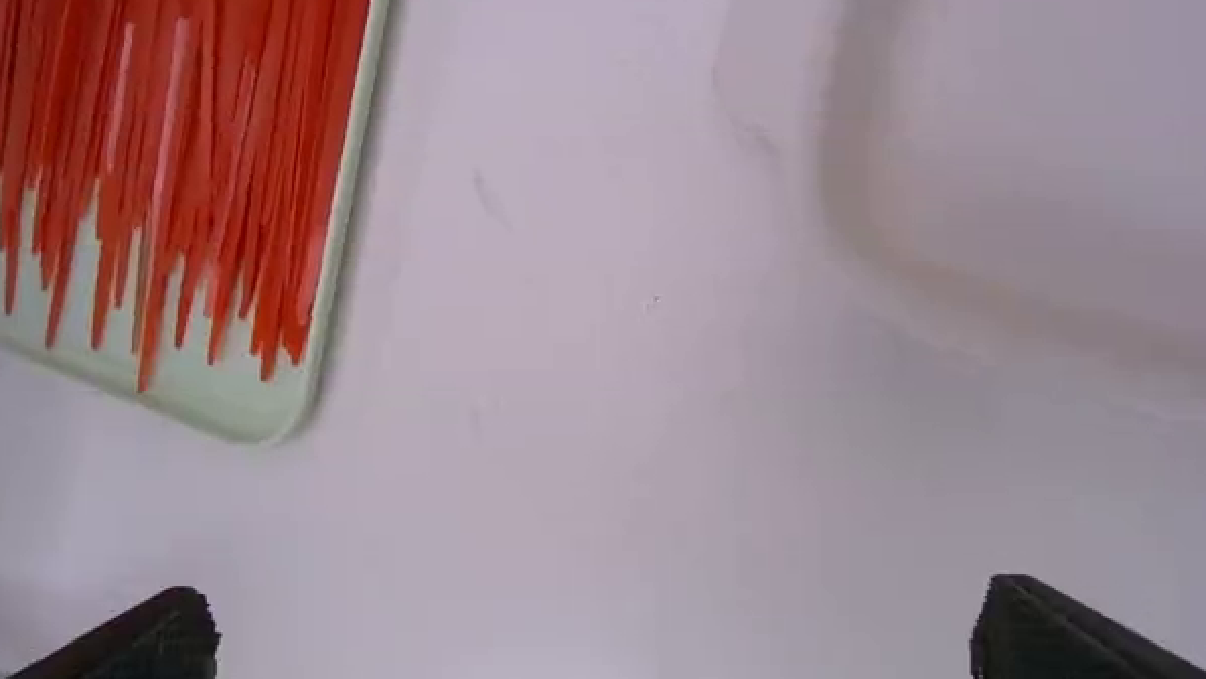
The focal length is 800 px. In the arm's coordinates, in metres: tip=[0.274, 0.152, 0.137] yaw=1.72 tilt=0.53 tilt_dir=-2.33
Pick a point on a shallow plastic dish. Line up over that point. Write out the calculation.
Shallow plastic dish: pixel (984, 43)
Going straight down, the gripper lands at: (781, 420)
Offset right in the image: about 0.058 m
Offset up in the image: about 0.113 m
Image right, in the arm's axes = (cos(yaw), sin(yaw)) = (cos(1.72), sin(1.72)) = (-0.149, 0.989)
Image up, in the arm's axes = (-sin(yaw), cos(yaw)) = (-0.989, -0.149)
Move = offset right * image right + offset up * image up = 0.058 * (-0.149, 0.989) + 0.113 * (-0.989, -0.149) = (-0.120, 0.041) m
Goal = tip + move = (0.274, 0.152) + (-0.120, 0.041) = (0.154, 0.193) m
Distance to move = sqrt((-0.120)^2 + 0.041^2) = 0.127 m
Lined up already (within 0.02 m)? 0.127 >= 0.02, so no
